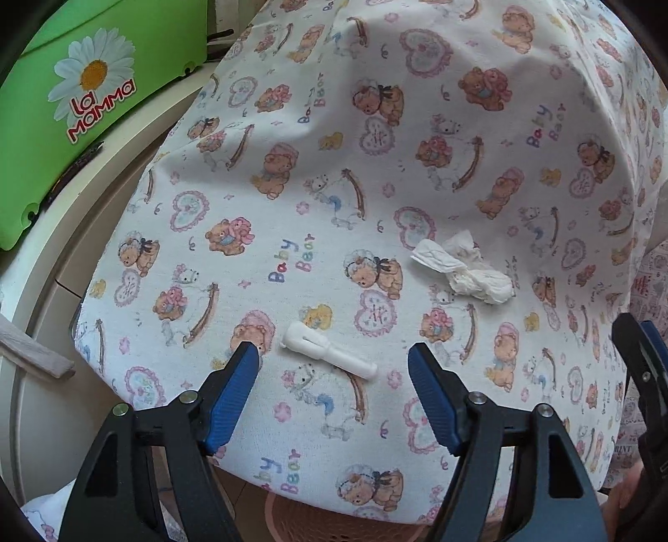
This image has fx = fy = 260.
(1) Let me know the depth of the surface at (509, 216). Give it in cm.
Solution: About 15.9 cm.
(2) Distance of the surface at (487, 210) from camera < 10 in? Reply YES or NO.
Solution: YES.
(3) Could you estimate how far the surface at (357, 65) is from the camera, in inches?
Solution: About 4.8 in.
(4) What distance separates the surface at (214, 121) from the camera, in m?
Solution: About 0.179 m.
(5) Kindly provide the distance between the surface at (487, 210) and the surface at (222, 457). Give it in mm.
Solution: About 233 mm.
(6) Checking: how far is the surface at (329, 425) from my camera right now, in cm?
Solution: About 11.8 cm.
